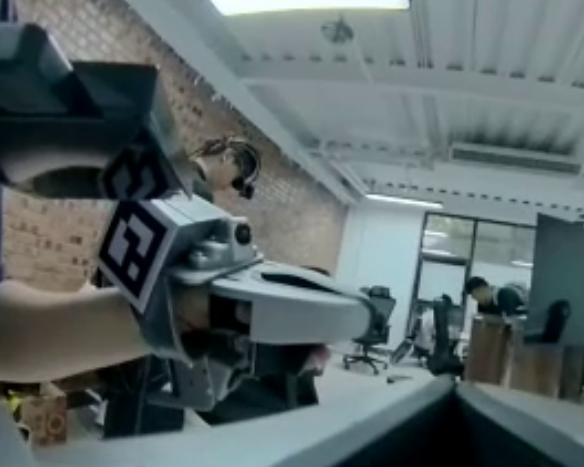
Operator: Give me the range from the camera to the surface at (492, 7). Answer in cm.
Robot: I'd say 150.2 centimetres.
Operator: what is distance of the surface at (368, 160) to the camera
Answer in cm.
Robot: The depth is 409.3 centimetres.
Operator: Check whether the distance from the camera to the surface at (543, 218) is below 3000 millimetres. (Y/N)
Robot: Y
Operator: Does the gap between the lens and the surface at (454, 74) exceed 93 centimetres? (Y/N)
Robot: Y
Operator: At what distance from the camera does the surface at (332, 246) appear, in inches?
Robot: Approximately 211.4 inches.
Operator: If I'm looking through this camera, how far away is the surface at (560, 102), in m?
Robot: That's 1.792 metres.
